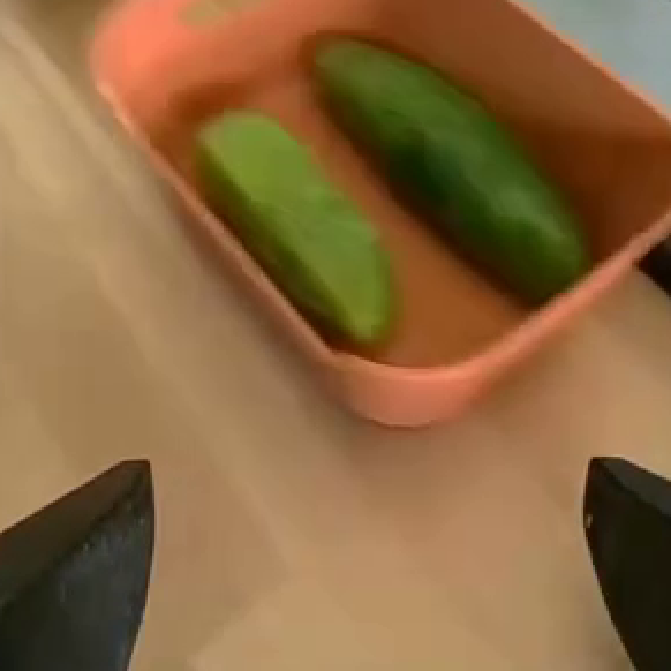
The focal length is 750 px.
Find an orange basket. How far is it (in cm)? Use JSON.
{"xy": [201, 47], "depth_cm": 32.6}
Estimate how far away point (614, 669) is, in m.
0.251
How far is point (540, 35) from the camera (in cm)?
28.1
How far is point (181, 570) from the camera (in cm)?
27.3
